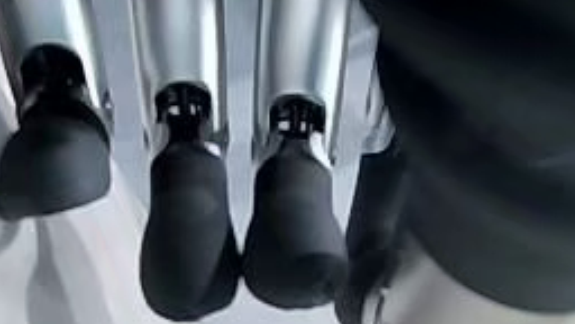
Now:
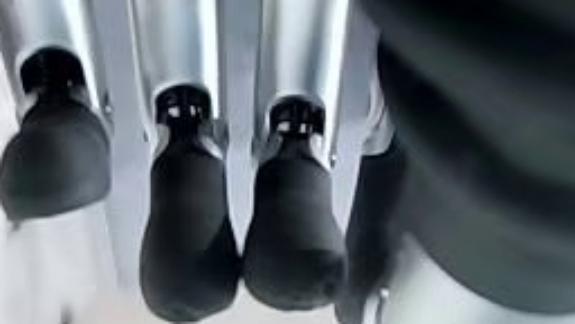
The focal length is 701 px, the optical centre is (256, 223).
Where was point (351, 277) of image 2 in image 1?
on the gripper
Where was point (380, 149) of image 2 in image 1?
on the gripper
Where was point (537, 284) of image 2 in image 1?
on the gripper
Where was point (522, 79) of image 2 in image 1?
on the gripper
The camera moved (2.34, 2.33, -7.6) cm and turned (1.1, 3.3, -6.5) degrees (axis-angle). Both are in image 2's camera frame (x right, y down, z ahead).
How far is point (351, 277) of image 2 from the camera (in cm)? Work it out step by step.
Same point in image 1: it moves with the camera, so can't triangulate
Estimated depth ~ 11.9 cm
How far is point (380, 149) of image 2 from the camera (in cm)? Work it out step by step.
Same point in image 1: it moves with the camera, so can't triangulate
Estimated depth ~ 11.1 cm
